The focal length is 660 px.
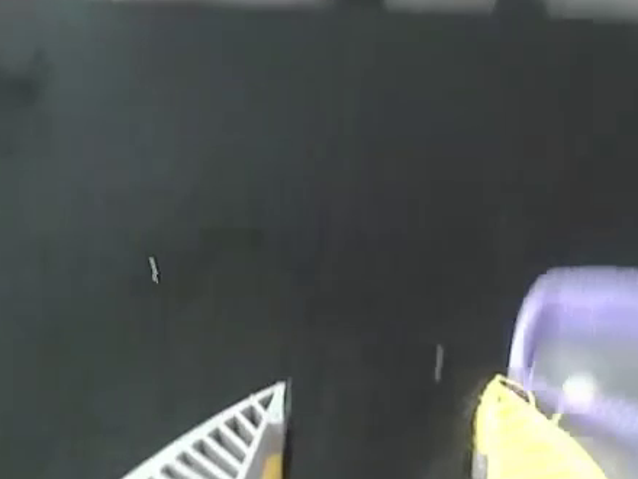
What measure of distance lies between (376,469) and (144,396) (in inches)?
4.97

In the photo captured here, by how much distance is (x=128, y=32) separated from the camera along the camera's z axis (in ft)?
1.507

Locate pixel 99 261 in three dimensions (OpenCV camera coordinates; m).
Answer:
(-0.128, 0.013, 0.387)

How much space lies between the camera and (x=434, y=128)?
40.3 centimetres

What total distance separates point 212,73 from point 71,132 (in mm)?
99

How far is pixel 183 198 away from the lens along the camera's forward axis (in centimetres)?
39.9

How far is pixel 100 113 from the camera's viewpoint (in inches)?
16.96

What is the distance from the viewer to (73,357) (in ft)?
1.196

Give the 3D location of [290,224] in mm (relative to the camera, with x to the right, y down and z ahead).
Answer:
(-17, -9, 385)

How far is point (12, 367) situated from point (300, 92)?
0.770 feet

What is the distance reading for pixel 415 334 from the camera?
1.149 feet

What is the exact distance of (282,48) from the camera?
44.1 centimetres

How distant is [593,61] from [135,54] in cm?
30.2

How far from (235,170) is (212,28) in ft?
0.387

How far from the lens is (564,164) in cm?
38.5

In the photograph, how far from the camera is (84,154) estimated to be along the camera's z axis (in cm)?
41.9

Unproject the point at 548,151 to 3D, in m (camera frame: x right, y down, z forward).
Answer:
(0.136, -0.052, 0.390)

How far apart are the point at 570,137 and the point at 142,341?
0.275m
